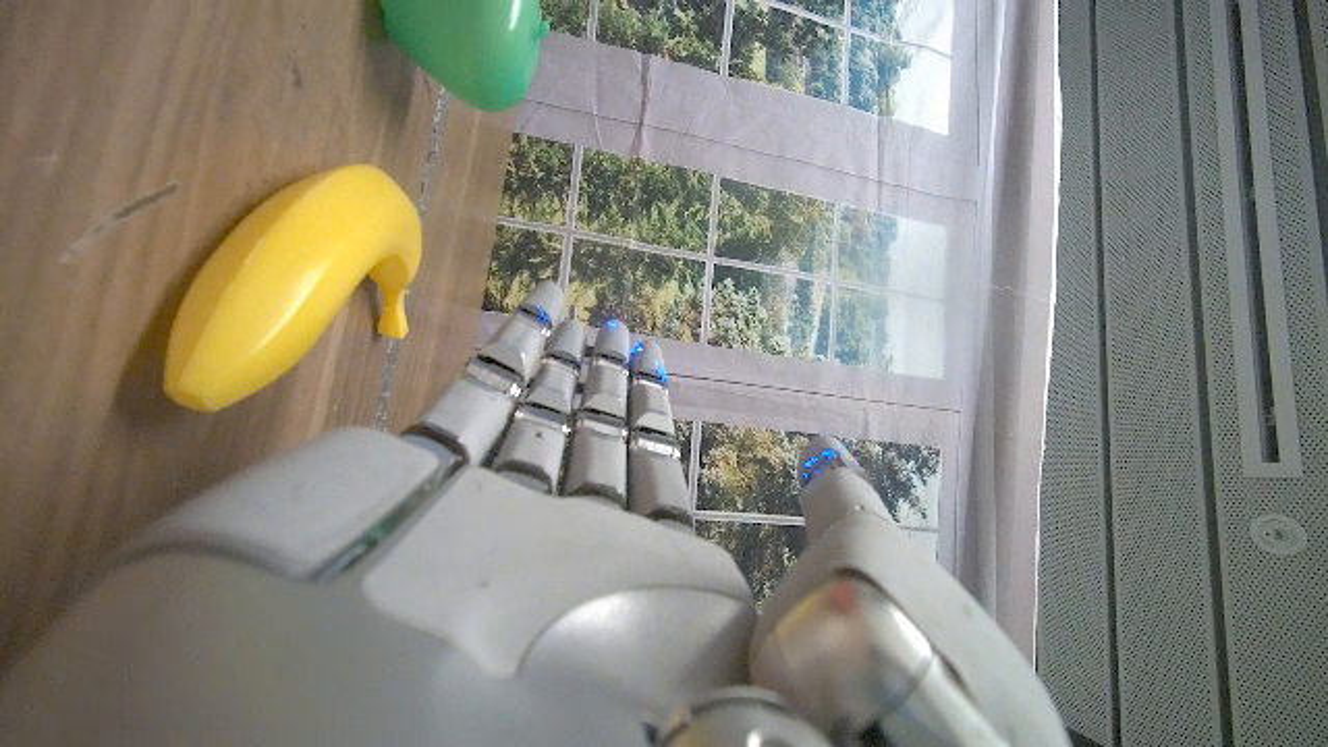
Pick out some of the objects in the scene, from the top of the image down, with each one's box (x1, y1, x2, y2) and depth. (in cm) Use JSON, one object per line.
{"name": "green plastic object", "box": [382, 0, 550, 112], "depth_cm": 22.8}
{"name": "window print curtain", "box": [481, 0, 1056, 652], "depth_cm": 71.4}
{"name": "yellow banana", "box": [164, 164, 421, 411], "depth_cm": 13.9}

